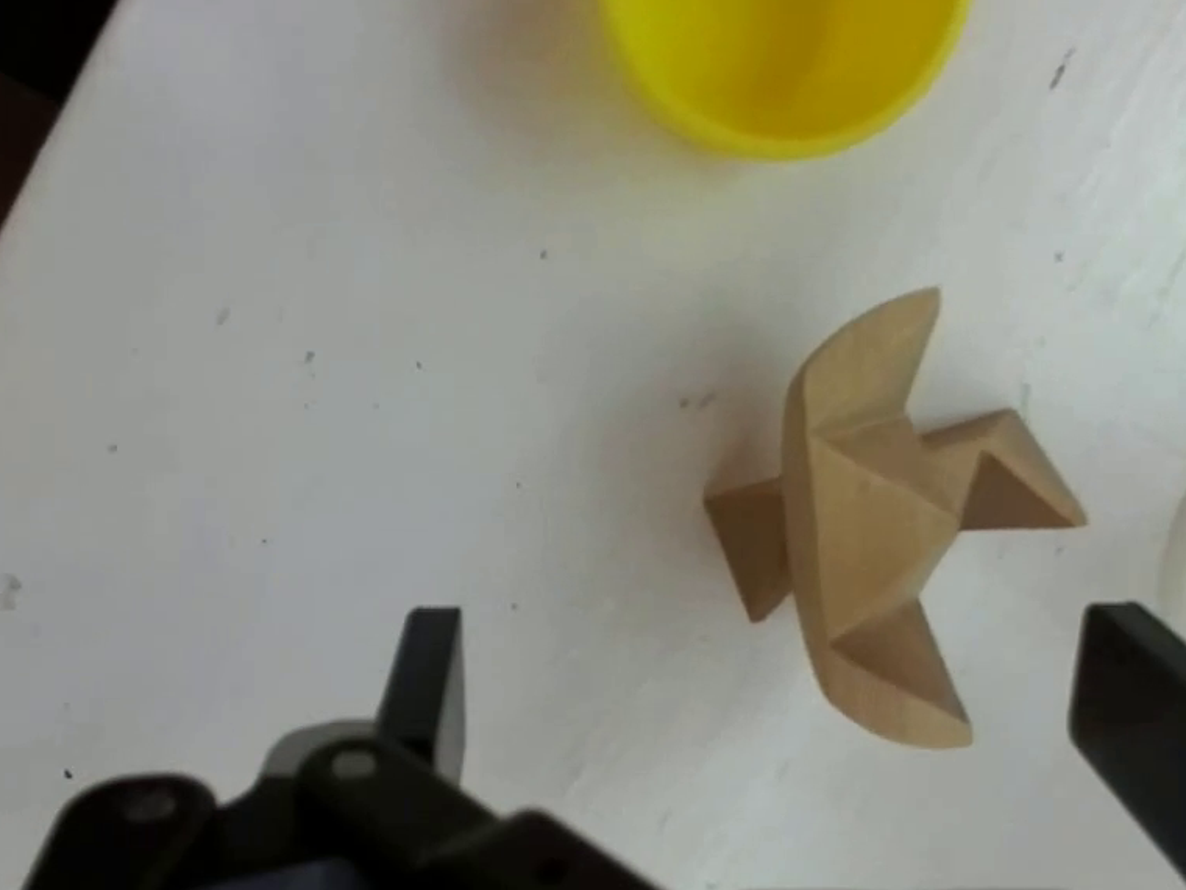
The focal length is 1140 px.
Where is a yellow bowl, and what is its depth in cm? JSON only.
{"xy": [785, 22], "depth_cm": 20.2}
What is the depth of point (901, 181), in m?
0.210
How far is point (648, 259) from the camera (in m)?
0.210
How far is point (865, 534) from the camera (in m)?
0.185
